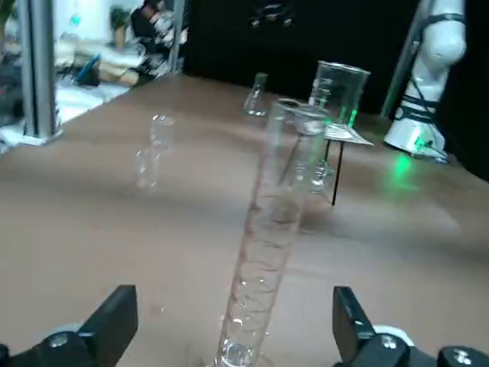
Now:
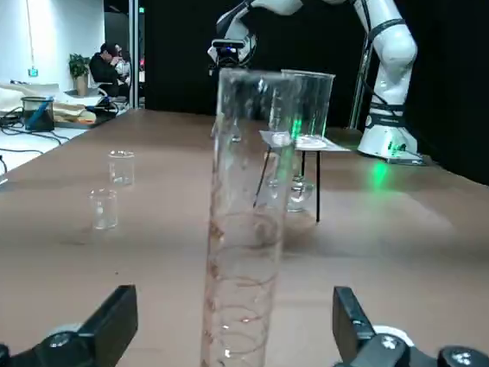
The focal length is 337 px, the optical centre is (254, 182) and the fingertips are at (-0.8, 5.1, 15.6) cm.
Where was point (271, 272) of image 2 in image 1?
[287, 245]
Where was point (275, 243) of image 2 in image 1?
[293, 221]
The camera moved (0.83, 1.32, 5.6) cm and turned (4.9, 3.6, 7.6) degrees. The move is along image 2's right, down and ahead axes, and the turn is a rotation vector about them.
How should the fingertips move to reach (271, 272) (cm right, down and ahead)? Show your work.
Same point in image 1: (287, 245)
Lens distortion: small
Corrected for the turn = (287, 245) rotated by (-4.9, -3.6, -7.6) degrees = (276, 271)
Parallax in x = 276 - 271 = 5 px, too small to triangulate
Estimated depth: about 14.1 cm
Right of the camera = (x - centre x) * depth / focal length = (271 - 254) * 14.1 / 337 = 0.7 cm
Down from the camera = (y - centre y) * depth / focal length = (272 - 182) * 14.1 / 337 = 3.8 cm
From the fingertips = (right, down, depth) - fingertips = (0.7, 3.8, 14.1) - (-0.8, 5.1, 15.6) = (1.5, -1.3, -1.5) cm
Is that point where the fingertips would close? maybe
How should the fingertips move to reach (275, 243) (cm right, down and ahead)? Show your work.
Same point in image 1: (293, 221)
Lens distortion: small
Corrected for the turn = (293, 221) rotated by (-4.9, -3.6, -7.6) degrees = (279, 246)
Parallax in x = 279 - 275 = 4 px, too small to triangulate
Estimated depth: about 13.7 cm
Right of the camera = (x - centre x) * depth / focal length = (275 - 254) * 13.7 / 337 = 0.9 cm
Down from the camera = (y - centre y) * depth / focal length = (243 - 182) * 13.7 / 337 = 2.5 cm
From the fingertips = (right, down, depth) - fingertips = (0.9, 2.5, 13.7) - (-0.8, 5.1, 15.6) = (1.7, -2.6, -1.9) cm
Is that point where the fingertips would close? no
